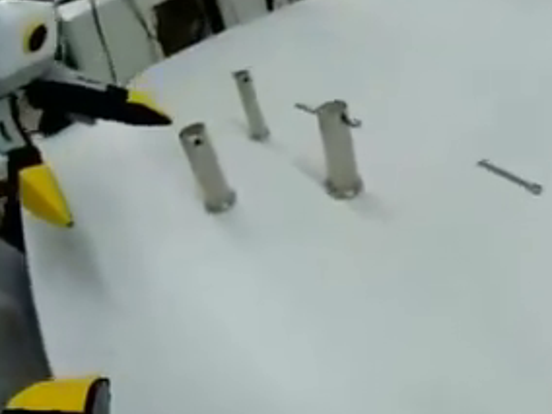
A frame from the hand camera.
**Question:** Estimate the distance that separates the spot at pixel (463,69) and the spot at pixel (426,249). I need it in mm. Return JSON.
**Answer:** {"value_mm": 250}

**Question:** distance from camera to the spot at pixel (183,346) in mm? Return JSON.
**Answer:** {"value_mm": 222}

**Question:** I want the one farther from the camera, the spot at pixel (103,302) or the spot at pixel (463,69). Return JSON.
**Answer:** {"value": "spot at pixel (463,69)"}

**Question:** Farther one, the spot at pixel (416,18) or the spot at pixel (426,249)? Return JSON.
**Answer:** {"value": "spot at pixel (416,18)"}

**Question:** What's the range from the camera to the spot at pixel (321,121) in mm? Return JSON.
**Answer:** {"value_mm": 248}

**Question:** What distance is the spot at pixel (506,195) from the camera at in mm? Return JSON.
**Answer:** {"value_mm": 243}

